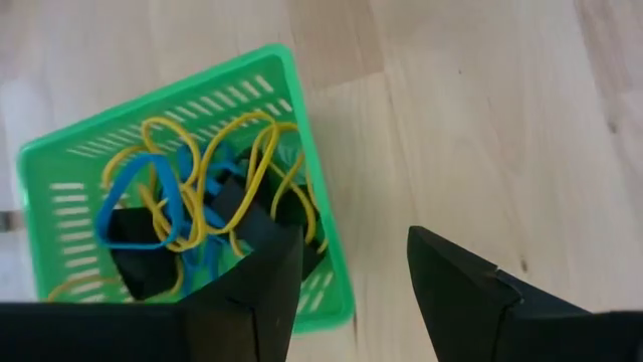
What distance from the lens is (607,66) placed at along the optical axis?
5.99 inches

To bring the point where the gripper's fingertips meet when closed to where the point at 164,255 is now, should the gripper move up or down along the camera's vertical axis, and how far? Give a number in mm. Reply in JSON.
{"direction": "down", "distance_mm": 23}

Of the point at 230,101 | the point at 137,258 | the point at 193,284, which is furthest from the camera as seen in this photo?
the point at 193,284

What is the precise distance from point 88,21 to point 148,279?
0.19 m

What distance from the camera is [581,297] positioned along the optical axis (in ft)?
0.50

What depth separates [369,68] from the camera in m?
0.18

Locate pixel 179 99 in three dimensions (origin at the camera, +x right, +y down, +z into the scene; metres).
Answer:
(-0.065, -0.038, 0.145)

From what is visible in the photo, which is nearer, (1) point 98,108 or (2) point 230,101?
(2) point 230,101

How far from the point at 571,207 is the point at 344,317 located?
12.2 centimetres

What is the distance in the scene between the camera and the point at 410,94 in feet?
0.57

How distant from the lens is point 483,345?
0.209 feet

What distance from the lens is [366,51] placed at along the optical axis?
0.592 ft

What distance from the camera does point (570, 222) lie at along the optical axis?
154 mm

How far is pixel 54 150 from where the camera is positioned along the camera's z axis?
165 mm

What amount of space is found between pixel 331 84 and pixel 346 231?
0.272ft

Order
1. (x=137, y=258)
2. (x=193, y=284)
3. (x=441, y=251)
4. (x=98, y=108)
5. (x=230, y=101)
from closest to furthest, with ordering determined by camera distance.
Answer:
(x=441, y=251) < (x=230, y=101) < (x=137, y=258) < (x=193, y=284) < (x=98, y=108)

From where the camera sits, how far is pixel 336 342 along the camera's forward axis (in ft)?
0.59

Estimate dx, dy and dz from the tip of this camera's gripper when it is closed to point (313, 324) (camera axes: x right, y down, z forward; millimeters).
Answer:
(-14, 34, 14)

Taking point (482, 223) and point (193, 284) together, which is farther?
point (193, 284)

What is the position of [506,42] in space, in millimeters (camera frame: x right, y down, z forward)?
(92, -72, 163)

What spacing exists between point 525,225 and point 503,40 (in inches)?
3.68

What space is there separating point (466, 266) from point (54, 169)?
203 millimetres

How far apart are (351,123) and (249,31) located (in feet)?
0.28

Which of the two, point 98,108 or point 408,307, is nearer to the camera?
point 408,307

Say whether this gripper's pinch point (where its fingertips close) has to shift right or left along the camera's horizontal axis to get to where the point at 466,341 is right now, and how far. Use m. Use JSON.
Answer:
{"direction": "right", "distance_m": 0.021}

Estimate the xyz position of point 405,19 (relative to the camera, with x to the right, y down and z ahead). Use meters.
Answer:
(0.044, -0.089, 0.176)

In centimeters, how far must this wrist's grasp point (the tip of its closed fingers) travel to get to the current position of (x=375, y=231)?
6.9
